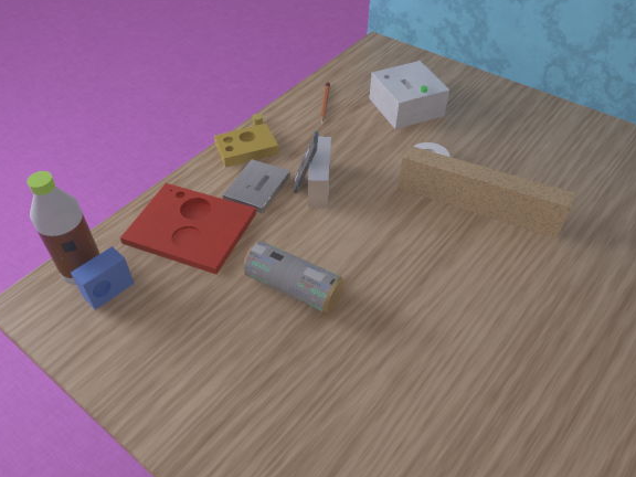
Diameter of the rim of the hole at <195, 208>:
0.049 meters
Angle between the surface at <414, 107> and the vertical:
0 deg
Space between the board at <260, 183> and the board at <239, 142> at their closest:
0.012 meters
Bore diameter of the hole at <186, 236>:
0.045 meters
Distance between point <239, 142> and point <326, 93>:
0.222 meters
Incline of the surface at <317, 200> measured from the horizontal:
90 deg
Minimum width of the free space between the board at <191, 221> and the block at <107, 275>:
0.047 meters
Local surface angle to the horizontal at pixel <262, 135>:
0 deg
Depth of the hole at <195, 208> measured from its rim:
0.011 meters
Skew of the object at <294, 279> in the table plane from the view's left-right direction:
30 deg
